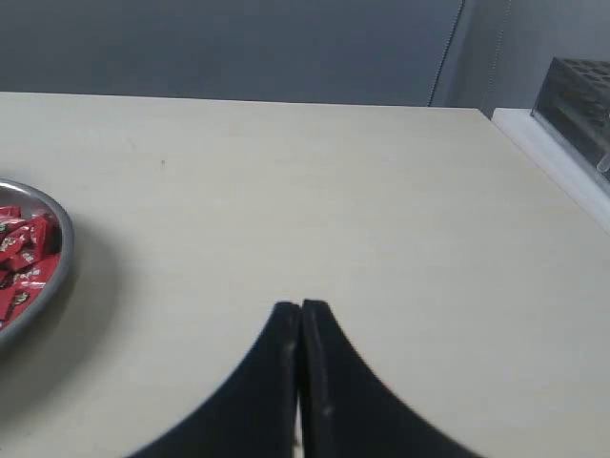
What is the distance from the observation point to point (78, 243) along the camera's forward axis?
394 millimetres

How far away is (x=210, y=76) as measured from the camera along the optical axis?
87.6 cm

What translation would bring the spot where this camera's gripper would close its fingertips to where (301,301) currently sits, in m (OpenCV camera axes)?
(-0.001, 0.040, 0.242)

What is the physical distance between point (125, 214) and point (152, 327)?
14.1 cm

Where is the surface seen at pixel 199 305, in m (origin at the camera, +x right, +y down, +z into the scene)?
(-0.078, 0.073, 0.351)

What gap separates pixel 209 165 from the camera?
51.8 centimetres

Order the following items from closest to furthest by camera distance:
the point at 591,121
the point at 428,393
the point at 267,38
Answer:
the point at 428,393
the point at 591,121
the point at 267,38

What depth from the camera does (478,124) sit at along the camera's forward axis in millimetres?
677

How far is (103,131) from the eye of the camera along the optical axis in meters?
0.560

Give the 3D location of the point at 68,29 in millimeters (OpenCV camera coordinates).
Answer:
(-391, -298, 788)

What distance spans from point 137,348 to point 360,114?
0.462 meters

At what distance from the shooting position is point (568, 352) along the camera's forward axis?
345mm

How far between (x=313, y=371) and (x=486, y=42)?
3.257ft

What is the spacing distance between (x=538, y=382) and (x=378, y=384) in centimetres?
29.5

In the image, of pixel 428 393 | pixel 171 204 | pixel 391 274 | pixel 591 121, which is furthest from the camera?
pixel 591 121

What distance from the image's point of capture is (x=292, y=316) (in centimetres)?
10.5

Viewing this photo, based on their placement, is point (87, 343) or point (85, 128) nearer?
point (87, 343)

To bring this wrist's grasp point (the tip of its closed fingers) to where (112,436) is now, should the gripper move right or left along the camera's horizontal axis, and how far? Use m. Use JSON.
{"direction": "left", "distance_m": 0.107}

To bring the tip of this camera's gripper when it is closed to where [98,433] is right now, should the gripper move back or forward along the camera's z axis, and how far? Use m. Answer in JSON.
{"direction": "forward", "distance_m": 0.148}

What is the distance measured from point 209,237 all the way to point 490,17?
0.774 metres

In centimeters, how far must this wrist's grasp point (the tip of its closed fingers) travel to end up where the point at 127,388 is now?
21.8

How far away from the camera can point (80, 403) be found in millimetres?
282

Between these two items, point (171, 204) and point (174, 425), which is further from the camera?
point (171, 204)

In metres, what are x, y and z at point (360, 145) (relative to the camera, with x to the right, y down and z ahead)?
(0.072, -0.079, 0.591)

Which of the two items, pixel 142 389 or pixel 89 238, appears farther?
pixel 89 238

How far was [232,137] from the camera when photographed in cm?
57.8

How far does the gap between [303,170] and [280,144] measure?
0.214ft
